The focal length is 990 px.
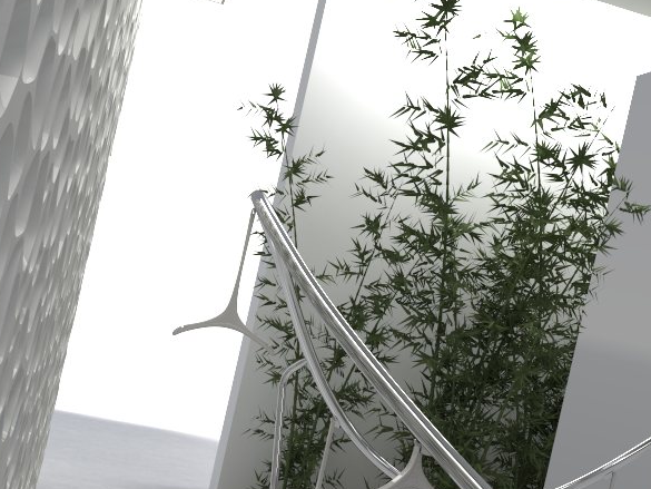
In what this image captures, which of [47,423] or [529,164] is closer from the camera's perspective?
[47,423]

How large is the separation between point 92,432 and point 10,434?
6.50 meters

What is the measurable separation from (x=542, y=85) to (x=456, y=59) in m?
0.71

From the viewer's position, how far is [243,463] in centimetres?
714

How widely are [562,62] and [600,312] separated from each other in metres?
3.75

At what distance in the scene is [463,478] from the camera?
8.22 ft

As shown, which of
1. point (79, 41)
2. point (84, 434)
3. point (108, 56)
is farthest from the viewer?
point (84, 434)

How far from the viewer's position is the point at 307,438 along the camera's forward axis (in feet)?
22.0

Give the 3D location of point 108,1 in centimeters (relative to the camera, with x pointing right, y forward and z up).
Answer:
(-58, 271, 65)

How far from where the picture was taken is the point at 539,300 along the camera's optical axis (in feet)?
22.5

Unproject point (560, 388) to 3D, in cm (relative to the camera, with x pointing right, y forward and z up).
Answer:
(174, 723, -106)

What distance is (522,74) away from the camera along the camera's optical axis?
752 cm

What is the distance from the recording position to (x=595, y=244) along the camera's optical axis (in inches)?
265

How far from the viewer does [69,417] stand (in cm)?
924

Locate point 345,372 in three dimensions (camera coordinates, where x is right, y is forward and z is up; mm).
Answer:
(150, 7281, -950)

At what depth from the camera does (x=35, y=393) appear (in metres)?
3.18

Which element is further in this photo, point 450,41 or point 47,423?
point 450,41

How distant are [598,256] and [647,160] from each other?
1.62 ft

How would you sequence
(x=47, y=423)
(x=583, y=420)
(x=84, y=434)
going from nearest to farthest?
1. (x=583, y=420)
2. (x=47, y=423)
3. (x=84, y=434)

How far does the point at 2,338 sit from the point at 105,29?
108cm

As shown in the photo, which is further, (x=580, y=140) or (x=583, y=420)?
(x=580, y=140)

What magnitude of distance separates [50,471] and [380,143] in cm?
337

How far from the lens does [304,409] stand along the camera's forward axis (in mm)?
6960
